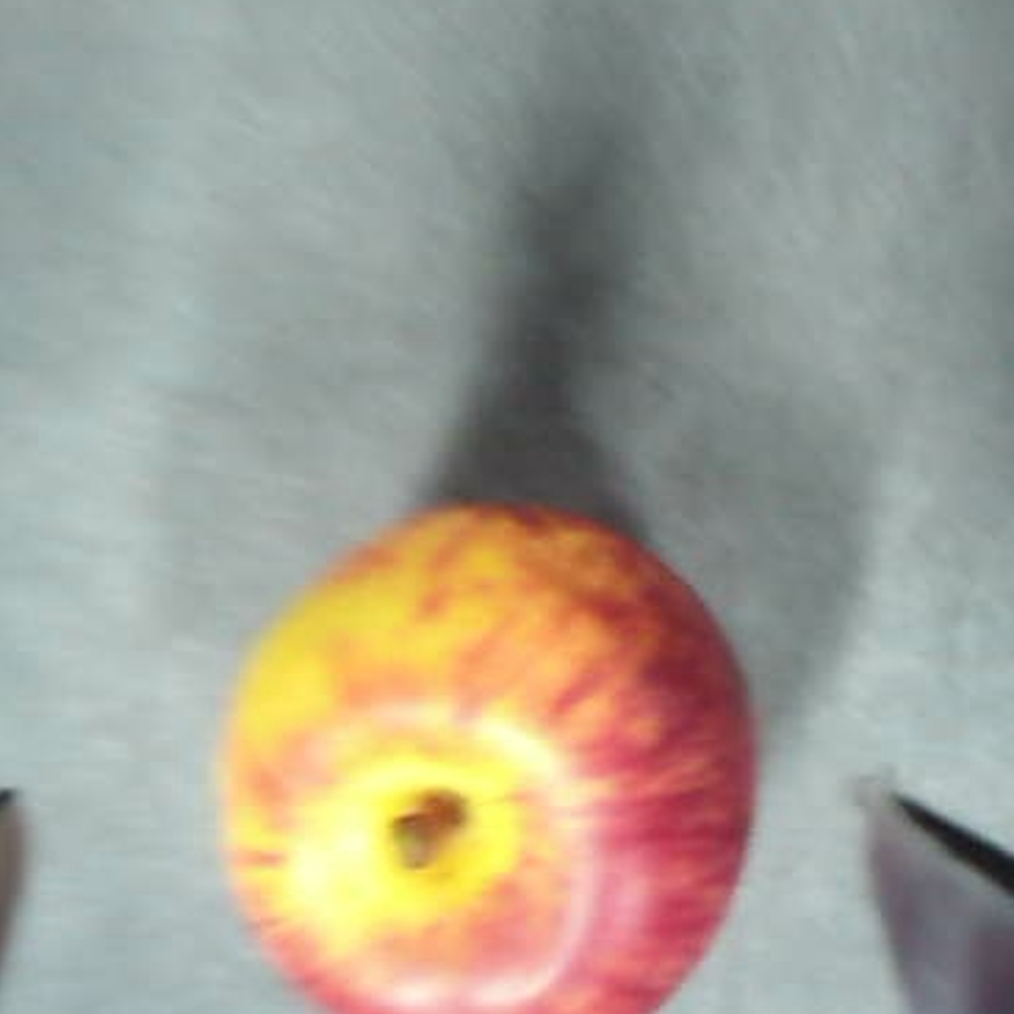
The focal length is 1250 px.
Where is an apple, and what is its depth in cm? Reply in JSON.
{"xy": [488, 752], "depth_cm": 14.4}
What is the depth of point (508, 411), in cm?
21.0
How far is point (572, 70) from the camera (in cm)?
20.1
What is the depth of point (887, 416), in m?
0.199
